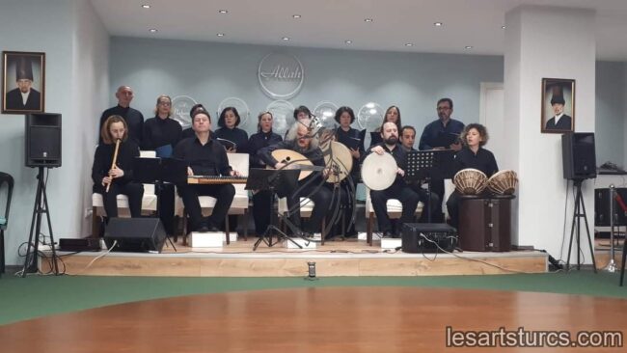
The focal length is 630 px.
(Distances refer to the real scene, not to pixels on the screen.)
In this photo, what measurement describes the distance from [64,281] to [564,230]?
17.3ft

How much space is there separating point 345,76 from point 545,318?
830 centimetres

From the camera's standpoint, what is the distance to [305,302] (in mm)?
1939

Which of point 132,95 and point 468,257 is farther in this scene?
point 132,95

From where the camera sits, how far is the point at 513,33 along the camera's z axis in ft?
23.8

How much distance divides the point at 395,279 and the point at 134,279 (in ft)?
7.84

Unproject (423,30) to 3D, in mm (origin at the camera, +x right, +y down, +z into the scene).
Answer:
(1487, -1967, 8484)

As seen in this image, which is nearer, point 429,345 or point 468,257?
point 429,345

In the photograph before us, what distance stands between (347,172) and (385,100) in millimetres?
3566

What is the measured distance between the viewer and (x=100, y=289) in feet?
16.6

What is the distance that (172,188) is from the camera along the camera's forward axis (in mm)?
7484

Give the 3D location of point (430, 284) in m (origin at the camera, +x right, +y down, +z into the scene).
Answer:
(1.04, 0.96, 5.60)

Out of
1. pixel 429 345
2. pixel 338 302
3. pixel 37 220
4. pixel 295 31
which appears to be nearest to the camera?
pixel 429 345

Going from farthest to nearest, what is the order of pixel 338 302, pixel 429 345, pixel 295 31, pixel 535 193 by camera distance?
pixel 295 31 > pixel 535 193 > pixel 338 302 > pixel 429 345

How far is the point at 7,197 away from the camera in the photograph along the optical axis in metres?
6.16

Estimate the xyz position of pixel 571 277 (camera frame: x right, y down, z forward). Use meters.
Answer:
(2.56, 1.00, 6.26)

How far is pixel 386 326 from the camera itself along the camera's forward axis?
1.66 metres

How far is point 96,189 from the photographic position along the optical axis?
664cm

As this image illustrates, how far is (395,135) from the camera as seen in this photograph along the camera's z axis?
7.32 meters

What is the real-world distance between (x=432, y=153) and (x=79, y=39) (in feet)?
12.8

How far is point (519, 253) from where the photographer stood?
6516 millimetres

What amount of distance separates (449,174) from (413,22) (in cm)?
246

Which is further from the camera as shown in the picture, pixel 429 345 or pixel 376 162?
pixel 376 162
